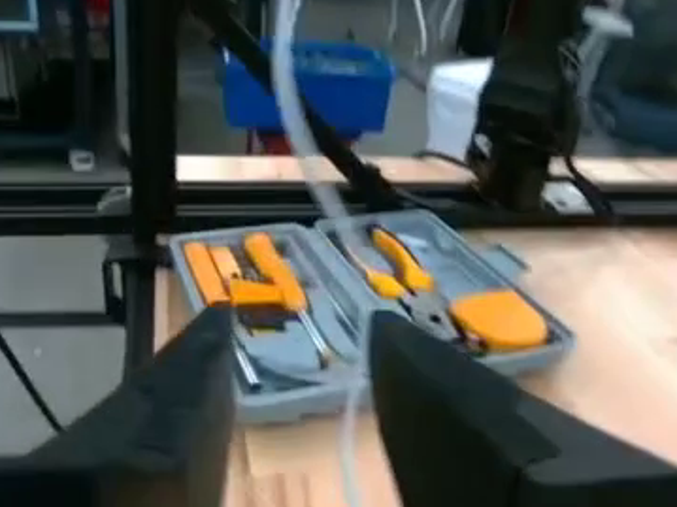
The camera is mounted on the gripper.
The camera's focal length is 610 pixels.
Pixel (23, 249) is more remote from the camera than pixel (666, 359) by 1.26 m.
Measured in 3D, the distance from pixel (66, 366) to pixel (23, 249) is 0.56 m.
Between pixel (287, 475) and pixel (500, 213), the lens is nearest to pixel (287, 475).
Seen from the camera, pixel (66, 366) lies at a depth of 1.37 m.
